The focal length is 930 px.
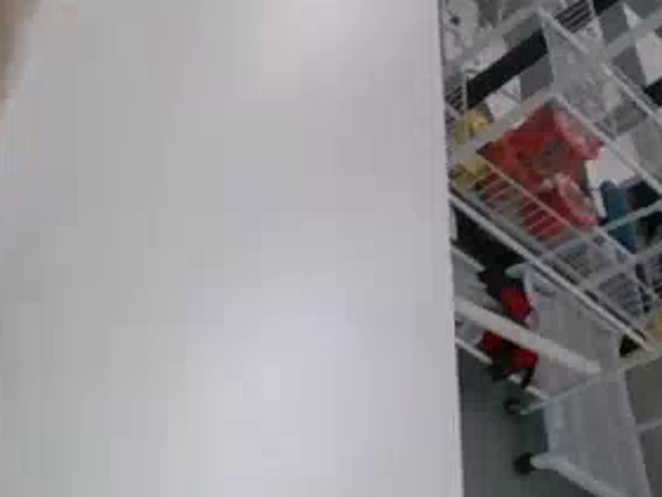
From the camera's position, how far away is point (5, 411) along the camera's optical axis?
36.6cm

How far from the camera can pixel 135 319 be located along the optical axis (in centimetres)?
43.6

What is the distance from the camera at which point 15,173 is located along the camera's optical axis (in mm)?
428

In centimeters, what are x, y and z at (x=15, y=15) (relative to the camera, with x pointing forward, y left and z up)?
(45.3, 15.9, 11.8)

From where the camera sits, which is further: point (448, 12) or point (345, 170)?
point (448, 12)

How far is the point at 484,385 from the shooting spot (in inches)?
85.03

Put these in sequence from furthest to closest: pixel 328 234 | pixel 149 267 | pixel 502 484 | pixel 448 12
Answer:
pixel 448 12
pixel 502 484
pixel 328 234
pixel 149 267

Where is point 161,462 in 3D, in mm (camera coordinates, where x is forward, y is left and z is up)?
(408, 74, -93)

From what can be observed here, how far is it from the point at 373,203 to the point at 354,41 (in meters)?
0.17

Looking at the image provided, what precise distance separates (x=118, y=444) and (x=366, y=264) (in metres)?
0.23

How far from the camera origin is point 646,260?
2.16 metres

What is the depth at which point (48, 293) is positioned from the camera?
1.340 feet

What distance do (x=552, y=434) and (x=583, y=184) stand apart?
59.4 centimetres

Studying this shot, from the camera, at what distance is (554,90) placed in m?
1.48

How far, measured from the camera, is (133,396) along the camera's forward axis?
0.41 metres

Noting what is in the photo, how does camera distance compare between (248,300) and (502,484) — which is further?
(502,484)

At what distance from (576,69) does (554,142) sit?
199 millimetres

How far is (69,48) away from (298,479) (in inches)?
10.16

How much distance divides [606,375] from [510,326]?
239 mm

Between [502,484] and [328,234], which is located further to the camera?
[502,484]

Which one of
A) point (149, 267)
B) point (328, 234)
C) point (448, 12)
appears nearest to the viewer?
point (149, 267)

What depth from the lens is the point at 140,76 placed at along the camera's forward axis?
1.725 ft

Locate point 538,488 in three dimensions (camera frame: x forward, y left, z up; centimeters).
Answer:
(210.9, -45.2, -52.6)
